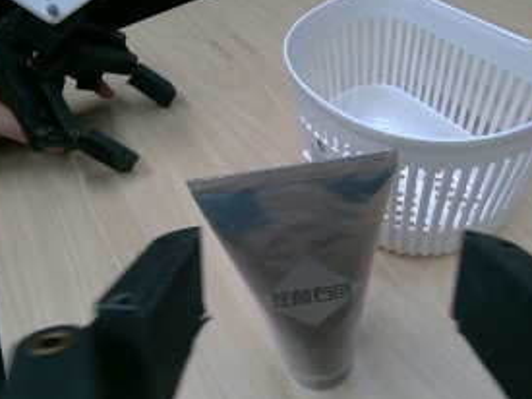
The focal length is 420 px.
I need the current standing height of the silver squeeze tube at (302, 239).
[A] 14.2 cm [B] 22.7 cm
[A]
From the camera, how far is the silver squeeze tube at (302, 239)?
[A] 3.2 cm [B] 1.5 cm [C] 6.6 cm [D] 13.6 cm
[D]
